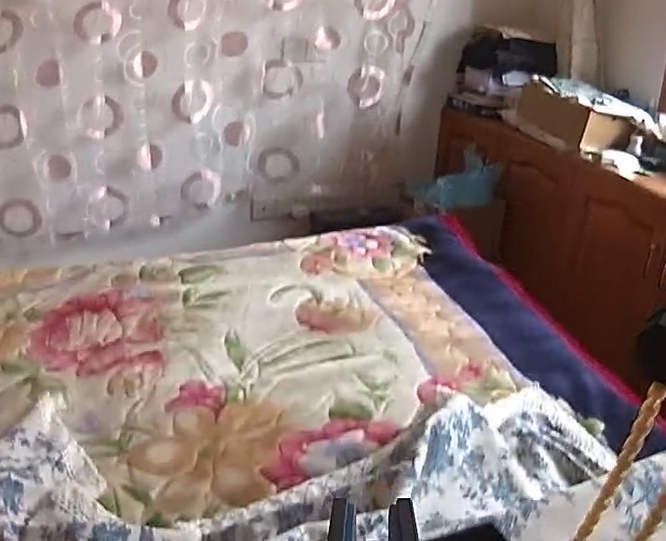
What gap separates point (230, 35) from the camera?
1821 millimetres

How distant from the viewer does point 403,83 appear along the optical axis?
2.110 metres

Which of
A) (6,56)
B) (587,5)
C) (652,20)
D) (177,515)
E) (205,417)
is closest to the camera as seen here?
(177,515)

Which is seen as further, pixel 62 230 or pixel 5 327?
pixel 62 230

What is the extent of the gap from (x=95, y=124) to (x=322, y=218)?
90.8 centimetres

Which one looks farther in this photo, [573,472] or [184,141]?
[184,141]

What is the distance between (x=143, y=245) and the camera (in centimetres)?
201.1

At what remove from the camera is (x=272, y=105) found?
6.503 ft

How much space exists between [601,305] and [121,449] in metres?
1.383

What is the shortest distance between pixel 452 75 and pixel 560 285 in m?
0.972

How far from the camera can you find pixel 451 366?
98.4 cm

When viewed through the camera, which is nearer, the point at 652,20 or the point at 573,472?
the point at 573,472

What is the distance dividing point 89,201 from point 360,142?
998mm

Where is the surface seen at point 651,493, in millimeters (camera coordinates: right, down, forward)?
(229, 153, 342)

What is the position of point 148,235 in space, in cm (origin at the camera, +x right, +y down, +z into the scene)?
(-66.4, -14.3, 200.2)

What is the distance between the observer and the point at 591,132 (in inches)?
62.70

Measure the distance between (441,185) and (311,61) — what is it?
2.117 ft

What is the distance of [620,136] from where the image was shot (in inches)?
63.69

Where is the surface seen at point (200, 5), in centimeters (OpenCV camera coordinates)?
(-44.3, -89.8, 173.6)

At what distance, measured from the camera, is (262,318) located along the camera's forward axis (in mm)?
1097

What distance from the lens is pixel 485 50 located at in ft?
6.649

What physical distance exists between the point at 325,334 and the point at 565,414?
0.455 m

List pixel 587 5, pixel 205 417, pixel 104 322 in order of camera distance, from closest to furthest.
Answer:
1. pixel 205 417
2. pixel 104 322
3. pixel 587 5
